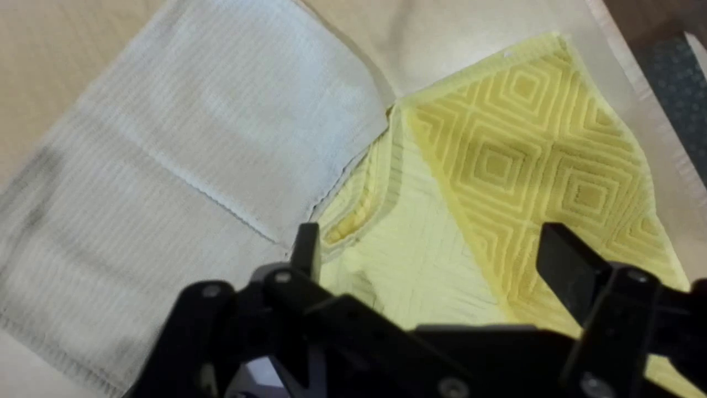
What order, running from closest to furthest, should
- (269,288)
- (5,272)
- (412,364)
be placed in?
(412,364) < (269,288) < (5,272)

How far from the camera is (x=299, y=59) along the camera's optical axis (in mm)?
339

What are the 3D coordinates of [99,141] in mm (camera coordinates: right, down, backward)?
(-208, -47, -329)

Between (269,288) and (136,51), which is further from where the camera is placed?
(136,51)

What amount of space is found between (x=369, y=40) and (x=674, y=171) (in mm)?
311

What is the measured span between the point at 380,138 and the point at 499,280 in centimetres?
16.2

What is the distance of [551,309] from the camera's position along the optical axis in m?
0.355

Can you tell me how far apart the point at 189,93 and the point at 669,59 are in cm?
80.9

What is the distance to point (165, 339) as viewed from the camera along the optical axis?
0.293 feet

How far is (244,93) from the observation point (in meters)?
0.340

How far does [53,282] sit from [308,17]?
11.68 inches

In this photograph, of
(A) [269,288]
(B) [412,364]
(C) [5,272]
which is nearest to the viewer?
(B) [412,364]

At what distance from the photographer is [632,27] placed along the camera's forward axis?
1.140m

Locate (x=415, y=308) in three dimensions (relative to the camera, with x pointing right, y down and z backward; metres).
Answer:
(0.052, 0.094, -0.350)

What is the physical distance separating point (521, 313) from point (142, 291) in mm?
320

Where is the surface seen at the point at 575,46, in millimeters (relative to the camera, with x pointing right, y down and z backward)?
(204, -142, -376)

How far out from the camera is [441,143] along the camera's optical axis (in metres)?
0.354

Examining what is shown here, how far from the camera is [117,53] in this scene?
1.107 ft

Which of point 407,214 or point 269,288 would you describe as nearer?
point 269,288

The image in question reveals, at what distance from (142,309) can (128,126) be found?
15.0 cm

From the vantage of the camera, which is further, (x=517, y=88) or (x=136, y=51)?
(x=517, y=88)

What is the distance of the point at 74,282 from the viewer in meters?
0.324

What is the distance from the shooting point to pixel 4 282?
0.322 meters
